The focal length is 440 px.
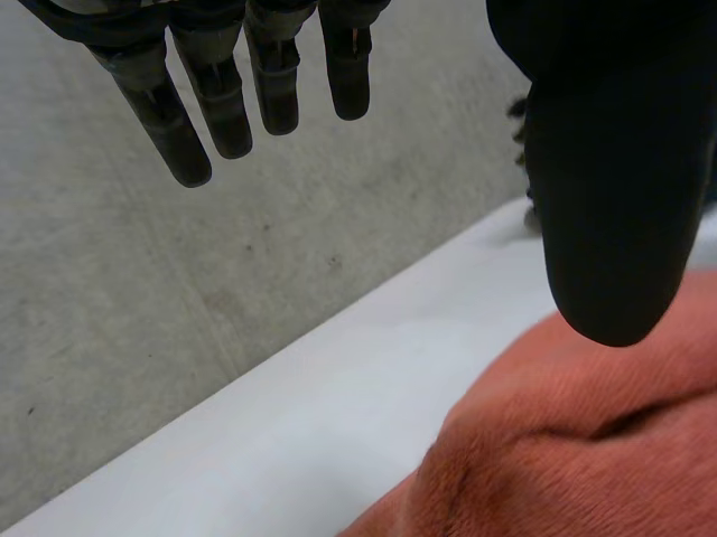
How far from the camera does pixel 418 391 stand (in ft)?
1.234

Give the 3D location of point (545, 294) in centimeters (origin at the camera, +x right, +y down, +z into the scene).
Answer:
(18.7, 2.3, 44.2)

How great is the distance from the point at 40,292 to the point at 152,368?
0.500ft

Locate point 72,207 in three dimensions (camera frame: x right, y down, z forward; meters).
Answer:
(-0.336, -0.076, 0.510)

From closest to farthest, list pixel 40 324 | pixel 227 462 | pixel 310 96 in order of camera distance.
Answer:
1. pixel 227 462
2. pixel 40 324
3. pixel 310 96

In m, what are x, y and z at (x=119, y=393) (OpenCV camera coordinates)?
(-0.293, 0.148, 0.532)

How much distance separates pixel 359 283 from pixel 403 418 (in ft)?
1.261

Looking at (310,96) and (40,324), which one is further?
(310,96)

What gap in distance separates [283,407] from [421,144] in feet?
1.758

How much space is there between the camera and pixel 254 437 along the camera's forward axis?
423 mm

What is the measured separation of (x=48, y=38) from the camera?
500mm

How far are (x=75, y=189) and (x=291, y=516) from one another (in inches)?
17.51

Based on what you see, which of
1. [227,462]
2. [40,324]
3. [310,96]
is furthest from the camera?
[310,96]

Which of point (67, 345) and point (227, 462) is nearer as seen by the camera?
point (227, 462)

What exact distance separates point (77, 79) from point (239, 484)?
491mm

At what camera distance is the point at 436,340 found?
450mm

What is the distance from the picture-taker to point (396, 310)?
1.923ft

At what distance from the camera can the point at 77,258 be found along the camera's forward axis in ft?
1.678

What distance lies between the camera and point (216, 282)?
0.597 metres

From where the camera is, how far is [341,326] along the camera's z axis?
62.8 centimetres

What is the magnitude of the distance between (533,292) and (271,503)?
12.57 inches

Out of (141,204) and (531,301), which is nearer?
(531,301)

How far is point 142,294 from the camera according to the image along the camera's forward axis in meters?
0.548
